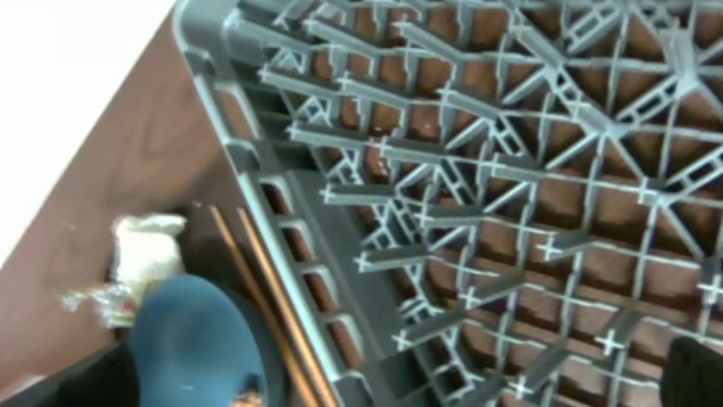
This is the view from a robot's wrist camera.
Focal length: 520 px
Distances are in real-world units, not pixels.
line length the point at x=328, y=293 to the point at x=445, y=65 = 0.188 metres
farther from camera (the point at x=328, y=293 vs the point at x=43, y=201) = The point at x=43, y=201
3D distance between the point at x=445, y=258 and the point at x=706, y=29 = 0.219 metres
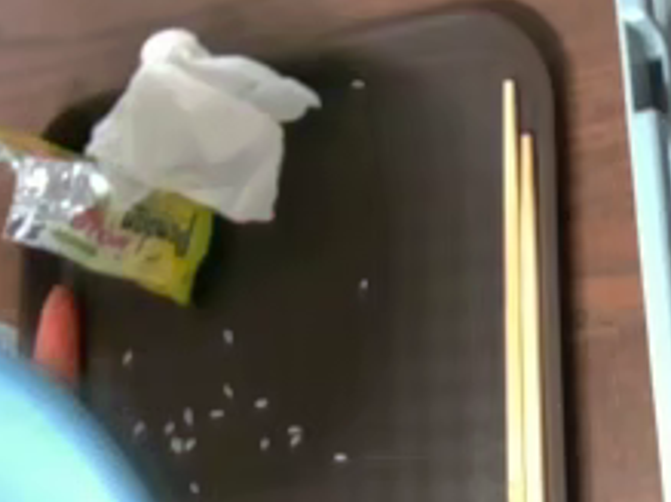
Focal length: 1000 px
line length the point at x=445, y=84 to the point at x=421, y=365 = 0.124 metres
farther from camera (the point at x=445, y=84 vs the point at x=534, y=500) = The point at x=445, y=84
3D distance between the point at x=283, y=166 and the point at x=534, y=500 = 0.202 metres
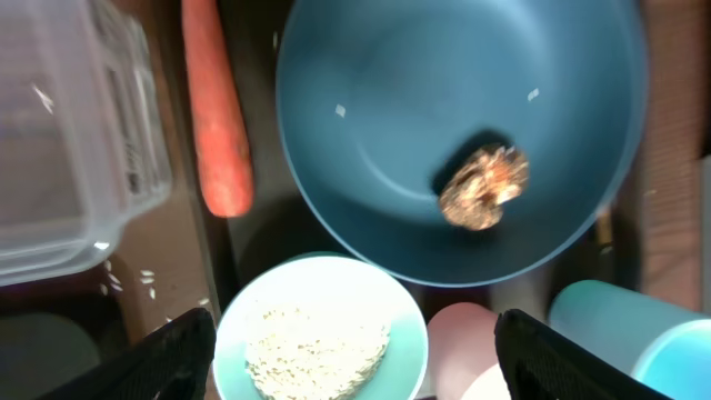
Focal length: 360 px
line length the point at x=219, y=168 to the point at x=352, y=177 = 0.079 metres
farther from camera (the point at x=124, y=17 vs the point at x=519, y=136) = The point at x=519, y=136
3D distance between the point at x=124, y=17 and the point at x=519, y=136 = 0.247 metres
